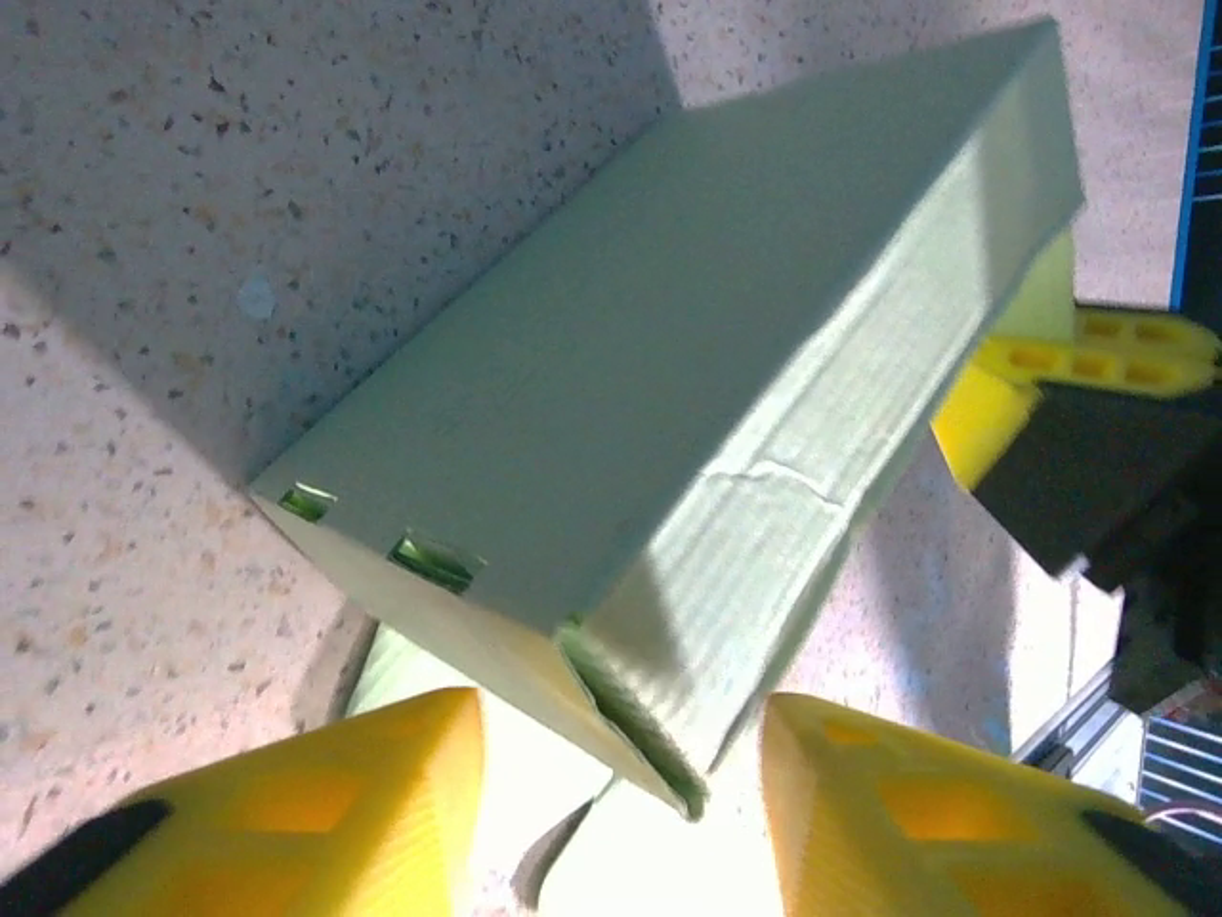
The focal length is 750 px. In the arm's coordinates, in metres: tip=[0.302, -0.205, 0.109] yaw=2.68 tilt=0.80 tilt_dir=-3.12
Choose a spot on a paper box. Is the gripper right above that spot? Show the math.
Paper box: pixel (600, 488)
Going straight down, the gripper lands at: (616, 728)
Gap right in the image ≈ 0.003 m
Gap up in the image ≈ 0.030 m
Image right, in the arm's axes = (cos(yaw), sin(yaw)) = (cos(2.68), sin(2.68)) = (-0.895, 0.445)
Image up, in the arm's axes = (-sin(yaw), cos(yaw)) = (-0.445, -0.895)
Move = gap right * image right + gap up * image up = 0.003 * (-0.895, 0.445) + 0.030 * (-0.445, -0.895) = (-0.016, -0.026) m
Goal = tip + move = (0.302, -0.205) + (-0.016, -0.026) = (0.286, -0.231) m
Distance to move = sqrt((-0.016)^2 + (-0.026)^2) = 0.031 m
Lined up (within 0.02 m)? 0.031 >= 0.02, so no
